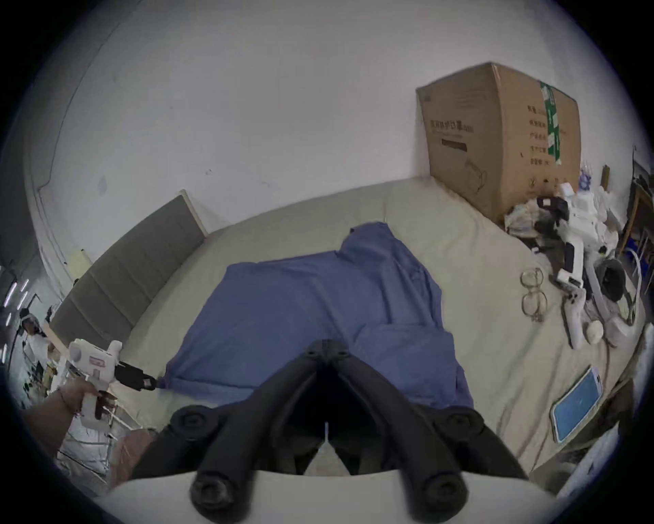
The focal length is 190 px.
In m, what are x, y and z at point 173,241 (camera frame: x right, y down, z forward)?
(-0.911, -0.127, 0.914)

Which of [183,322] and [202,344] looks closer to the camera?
[202,344]

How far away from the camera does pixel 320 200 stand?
0.979m

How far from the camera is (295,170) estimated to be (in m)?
0.970

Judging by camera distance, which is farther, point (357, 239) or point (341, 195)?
point (341, 195)

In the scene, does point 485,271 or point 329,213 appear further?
point 329,213

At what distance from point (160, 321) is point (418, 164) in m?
1.419

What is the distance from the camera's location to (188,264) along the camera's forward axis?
884 mm

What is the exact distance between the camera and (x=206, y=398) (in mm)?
281

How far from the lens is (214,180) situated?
100.5cm

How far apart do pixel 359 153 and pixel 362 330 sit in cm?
89.6

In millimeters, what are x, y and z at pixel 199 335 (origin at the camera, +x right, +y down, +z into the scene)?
(-349, 200, 432)

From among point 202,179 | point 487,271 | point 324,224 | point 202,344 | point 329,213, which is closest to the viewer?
point 487,271

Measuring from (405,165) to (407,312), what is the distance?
888 millimetres

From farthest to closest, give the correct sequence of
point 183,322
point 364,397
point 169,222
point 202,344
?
point 169,222 → point 183,322 → point 202,344 → point 364,397

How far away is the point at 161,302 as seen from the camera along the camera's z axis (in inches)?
26.05

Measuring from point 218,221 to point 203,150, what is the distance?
496 mm

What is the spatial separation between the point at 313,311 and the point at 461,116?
78.8 centimetres

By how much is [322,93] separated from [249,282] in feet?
3.028

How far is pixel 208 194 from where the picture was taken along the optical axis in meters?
1.064

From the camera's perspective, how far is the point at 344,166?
0.946m

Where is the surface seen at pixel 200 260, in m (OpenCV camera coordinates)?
(-0.663, -0.012, 0.873)

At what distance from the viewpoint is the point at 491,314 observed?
0.863ft
